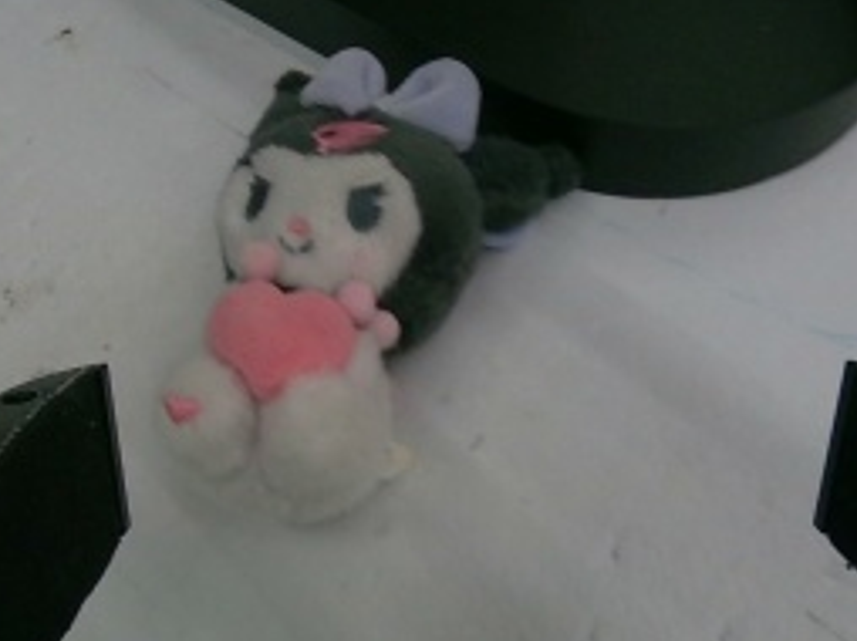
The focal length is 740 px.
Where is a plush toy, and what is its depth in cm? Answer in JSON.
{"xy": [318, 318], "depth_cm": 15.1}
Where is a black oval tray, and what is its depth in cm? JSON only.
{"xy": [669, 59], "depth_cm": 23.3}
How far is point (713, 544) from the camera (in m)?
0.17
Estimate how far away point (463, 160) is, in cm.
19.1
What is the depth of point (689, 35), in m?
0.24
